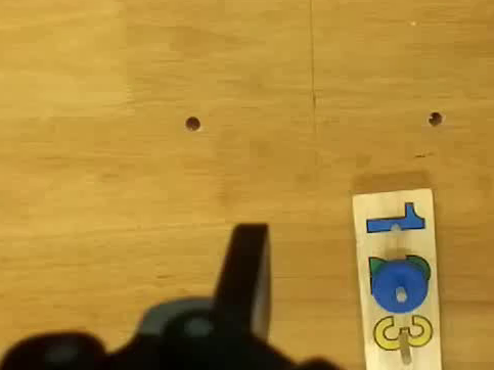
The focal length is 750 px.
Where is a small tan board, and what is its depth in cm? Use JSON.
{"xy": [396, 213], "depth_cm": 50.9}
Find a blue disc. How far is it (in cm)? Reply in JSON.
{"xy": [401, 274], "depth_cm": 51.5}
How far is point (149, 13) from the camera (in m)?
0.478
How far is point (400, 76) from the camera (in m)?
0.488
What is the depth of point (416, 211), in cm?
50.8
